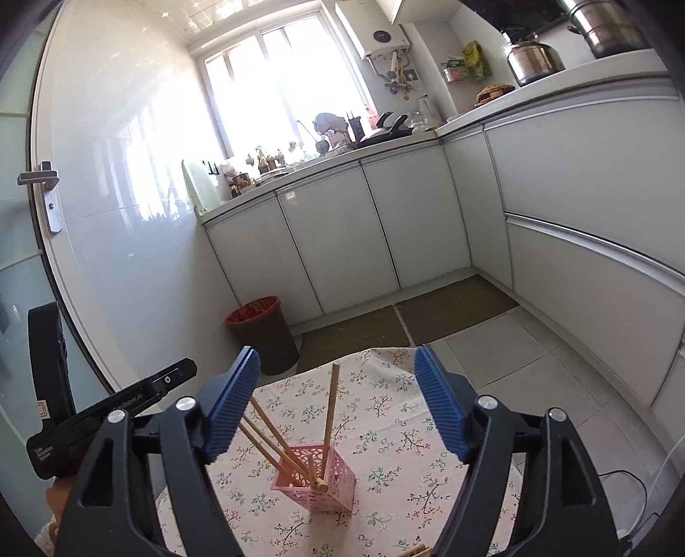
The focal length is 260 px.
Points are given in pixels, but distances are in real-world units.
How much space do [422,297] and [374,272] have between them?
0.282 m

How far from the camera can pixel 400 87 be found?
1.346 m

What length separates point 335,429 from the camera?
0.429 metres

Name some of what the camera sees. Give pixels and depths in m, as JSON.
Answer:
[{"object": "pink basket", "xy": [338, 484], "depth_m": 0.262}]

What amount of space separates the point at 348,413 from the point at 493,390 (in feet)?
1.543

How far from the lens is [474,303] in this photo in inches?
41.55

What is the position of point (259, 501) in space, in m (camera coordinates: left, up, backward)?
(0.129, -0.357, -0.307)

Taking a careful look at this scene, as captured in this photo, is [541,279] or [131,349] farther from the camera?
[541,279]

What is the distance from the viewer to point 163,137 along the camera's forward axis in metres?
0.903

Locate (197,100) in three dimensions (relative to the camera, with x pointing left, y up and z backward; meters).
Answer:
(0.975, 1.260, -1.303)

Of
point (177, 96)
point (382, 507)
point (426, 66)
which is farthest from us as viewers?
point (426, 66)

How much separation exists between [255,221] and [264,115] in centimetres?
100.4

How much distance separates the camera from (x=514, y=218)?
2.342 ft

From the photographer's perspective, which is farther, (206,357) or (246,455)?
(206,357)

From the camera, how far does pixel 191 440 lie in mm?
63

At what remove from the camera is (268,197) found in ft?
3.636

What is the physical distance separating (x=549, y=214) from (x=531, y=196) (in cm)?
8.4

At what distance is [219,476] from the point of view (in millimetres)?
367
